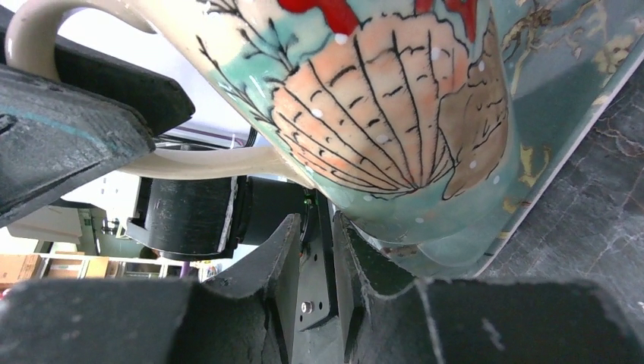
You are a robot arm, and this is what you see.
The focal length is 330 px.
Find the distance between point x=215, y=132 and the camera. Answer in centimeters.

65.4 cm.

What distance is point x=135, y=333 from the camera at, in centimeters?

3.1 cm.

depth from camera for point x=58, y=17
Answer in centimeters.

8.3 cm.

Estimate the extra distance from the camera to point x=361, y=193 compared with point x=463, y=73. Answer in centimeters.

2.3 cm.

